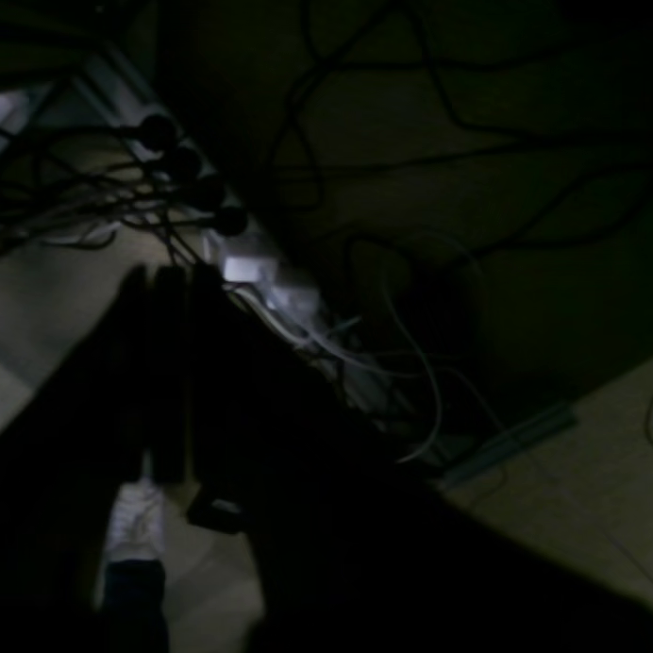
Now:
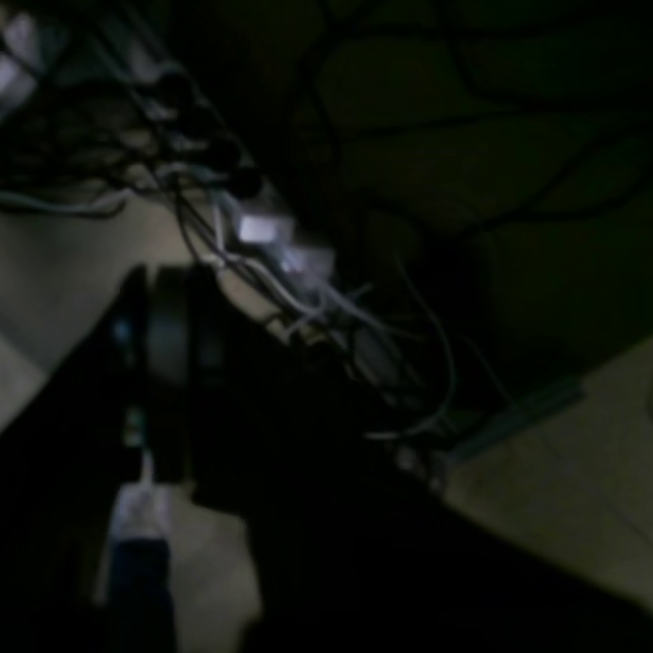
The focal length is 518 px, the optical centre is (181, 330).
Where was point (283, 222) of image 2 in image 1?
[267, 262]
